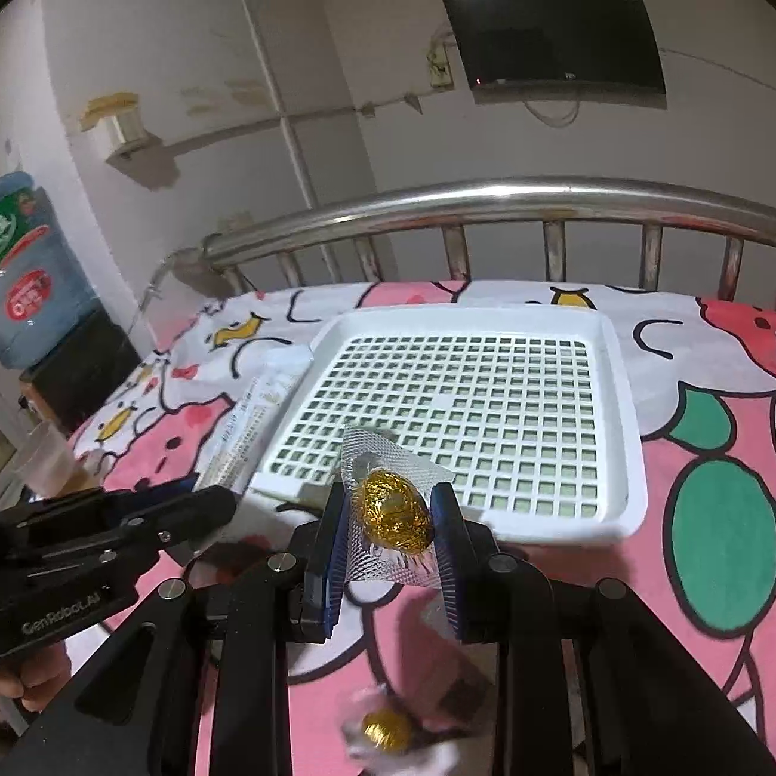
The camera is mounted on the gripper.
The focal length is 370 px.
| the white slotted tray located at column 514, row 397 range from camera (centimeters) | 30.3 |
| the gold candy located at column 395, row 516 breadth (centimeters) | 2.2 |
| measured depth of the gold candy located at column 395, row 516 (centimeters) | 11.4 |
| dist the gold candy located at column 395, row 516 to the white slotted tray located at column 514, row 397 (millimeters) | 220 |
